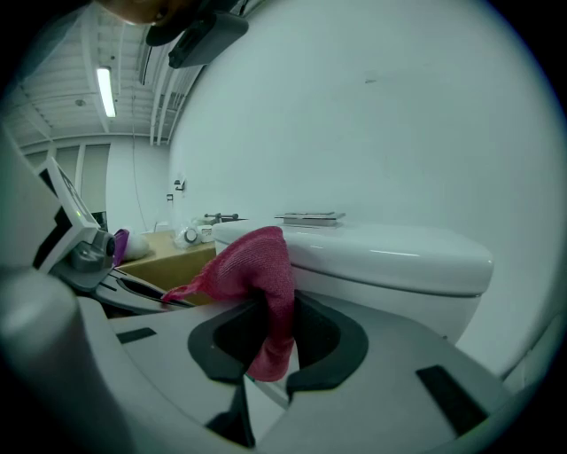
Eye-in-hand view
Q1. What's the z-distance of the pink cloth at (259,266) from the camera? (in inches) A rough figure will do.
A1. 4

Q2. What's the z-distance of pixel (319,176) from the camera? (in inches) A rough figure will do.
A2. 12

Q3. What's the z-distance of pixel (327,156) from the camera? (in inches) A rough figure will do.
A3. 11

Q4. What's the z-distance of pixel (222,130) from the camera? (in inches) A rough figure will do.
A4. 24

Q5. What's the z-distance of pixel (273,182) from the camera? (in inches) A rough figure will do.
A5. 16

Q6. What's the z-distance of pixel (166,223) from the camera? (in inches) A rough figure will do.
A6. 61

